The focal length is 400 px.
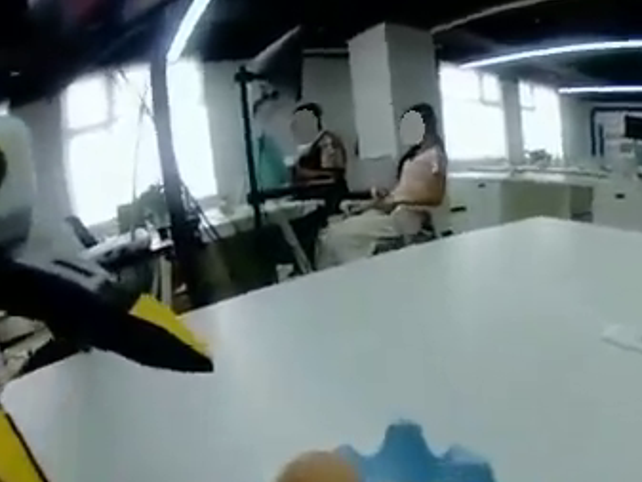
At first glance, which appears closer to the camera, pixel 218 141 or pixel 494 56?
pixel 218 141

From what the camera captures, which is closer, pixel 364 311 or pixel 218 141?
pixel 364 311

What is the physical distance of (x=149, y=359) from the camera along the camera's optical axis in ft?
0.55

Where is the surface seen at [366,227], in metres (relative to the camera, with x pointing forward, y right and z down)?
(2.071, 0.234, -0.070)

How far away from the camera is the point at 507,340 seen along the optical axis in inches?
12.52

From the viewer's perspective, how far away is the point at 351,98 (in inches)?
192.00

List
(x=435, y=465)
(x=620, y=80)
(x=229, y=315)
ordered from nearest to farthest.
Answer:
(x=435, y=465)
(x=229, y=315)
(x=620, y=80)

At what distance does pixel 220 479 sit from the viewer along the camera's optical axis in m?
0.21

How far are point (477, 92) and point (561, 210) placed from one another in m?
3.16

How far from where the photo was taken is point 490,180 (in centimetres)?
289.2

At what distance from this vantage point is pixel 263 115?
5.968ft

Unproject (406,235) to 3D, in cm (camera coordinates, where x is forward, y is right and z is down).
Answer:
(205.7, 44.3, -3.4)

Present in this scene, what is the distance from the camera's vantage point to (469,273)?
0.53 meters

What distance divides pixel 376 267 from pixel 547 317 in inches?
12.24

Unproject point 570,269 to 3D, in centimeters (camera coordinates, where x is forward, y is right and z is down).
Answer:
(48.9, 35.2, 2.7)

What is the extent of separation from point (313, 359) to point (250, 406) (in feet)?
0.27

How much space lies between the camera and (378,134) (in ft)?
13.92

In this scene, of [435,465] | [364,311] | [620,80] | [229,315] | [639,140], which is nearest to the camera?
[435,465]

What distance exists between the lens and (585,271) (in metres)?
0.47

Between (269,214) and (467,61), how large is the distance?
4.61 meters

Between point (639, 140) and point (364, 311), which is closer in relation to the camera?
point (364, 311)

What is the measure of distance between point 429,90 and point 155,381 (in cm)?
450.4

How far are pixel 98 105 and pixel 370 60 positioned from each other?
2.93 metres
